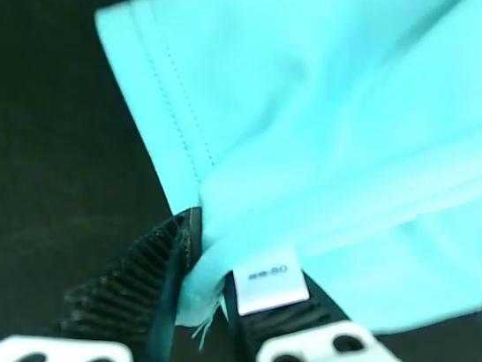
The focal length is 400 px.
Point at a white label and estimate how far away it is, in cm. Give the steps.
Position in the image: (268, 279)
Endpoints: (236, 289), (301, 273)
Size in the image = √((301 - 236)² + (289 - 273)²) = 67 px
Actual size ≈ 1.7 cm
Distance from the camera = focal length · actual size / size in the image = 400 · 1.7 / 67 = 10.1 cm
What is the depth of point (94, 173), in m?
0.162
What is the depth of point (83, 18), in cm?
14.2
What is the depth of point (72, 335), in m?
0.079
